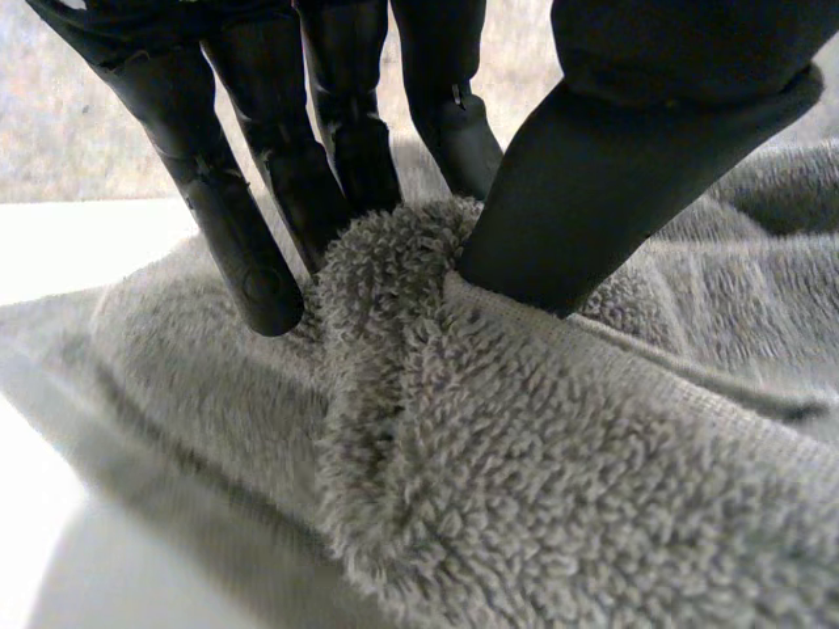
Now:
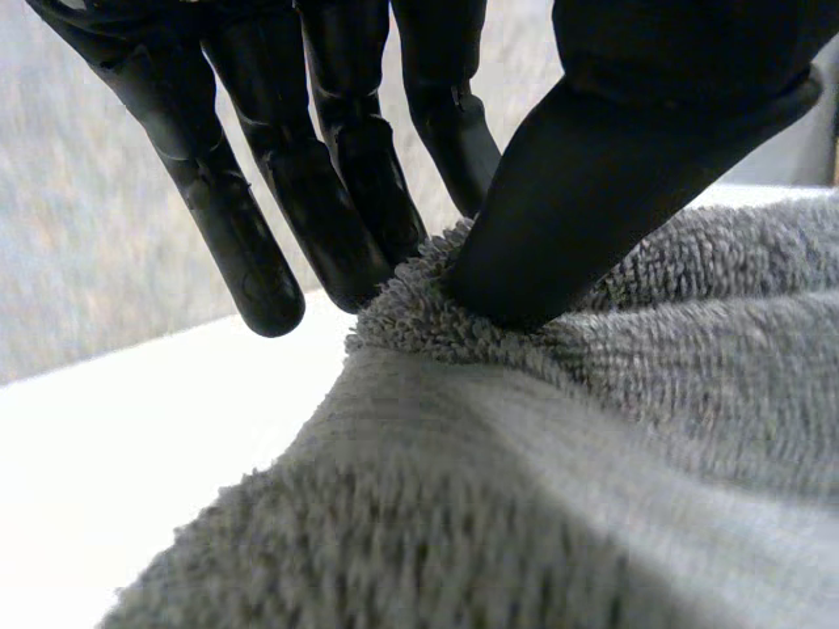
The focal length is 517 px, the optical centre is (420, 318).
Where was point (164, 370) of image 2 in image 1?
[51, 226]
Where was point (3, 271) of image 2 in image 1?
out of view
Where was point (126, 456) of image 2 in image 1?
out of view
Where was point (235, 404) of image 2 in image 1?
[95, 264]
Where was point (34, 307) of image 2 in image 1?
out of view
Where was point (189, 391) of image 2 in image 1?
[59, 246]
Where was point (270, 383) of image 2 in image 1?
[144, 255]
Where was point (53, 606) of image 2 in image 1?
out of view
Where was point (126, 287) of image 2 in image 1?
[39, 138]
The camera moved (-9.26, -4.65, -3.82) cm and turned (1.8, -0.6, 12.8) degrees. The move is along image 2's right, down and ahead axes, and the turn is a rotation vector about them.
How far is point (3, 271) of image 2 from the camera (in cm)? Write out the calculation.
Same point in image 1: out of view, so can't triangulate
Depth ≈ 53.9 cm
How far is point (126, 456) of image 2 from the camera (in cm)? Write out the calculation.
Same point in image 1: out of view, so can't triangulate
Depth ≈ 39.1 cm
